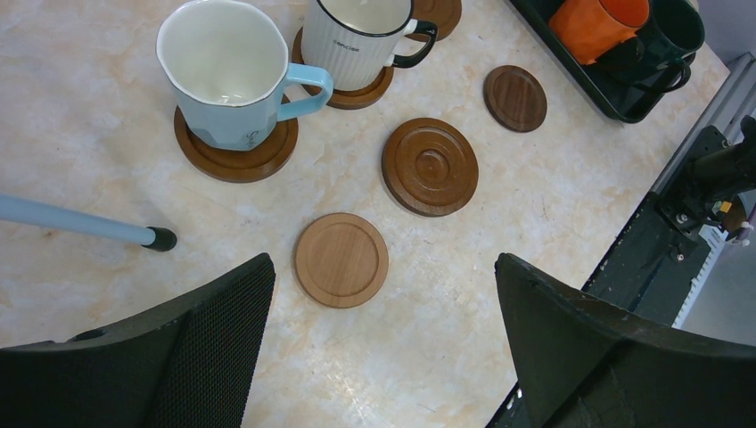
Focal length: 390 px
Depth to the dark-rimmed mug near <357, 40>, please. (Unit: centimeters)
31.7
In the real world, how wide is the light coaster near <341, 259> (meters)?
0.090
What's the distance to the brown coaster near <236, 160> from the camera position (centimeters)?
35.1
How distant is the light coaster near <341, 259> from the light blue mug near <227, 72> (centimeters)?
19.3
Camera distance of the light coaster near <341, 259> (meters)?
0.364
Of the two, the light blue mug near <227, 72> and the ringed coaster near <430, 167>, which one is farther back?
ringed coaster
